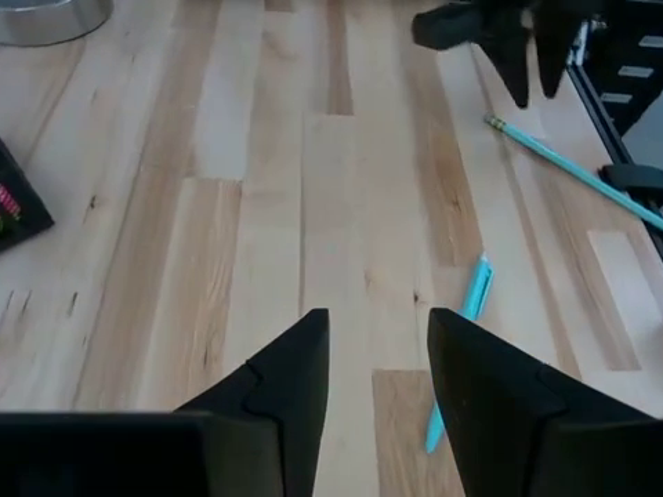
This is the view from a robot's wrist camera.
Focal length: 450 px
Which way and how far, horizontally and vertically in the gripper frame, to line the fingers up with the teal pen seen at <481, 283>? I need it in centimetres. Right by 8.5cm, then down by 6.8cm
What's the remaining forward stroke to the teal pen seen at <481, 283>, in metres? 0.183m
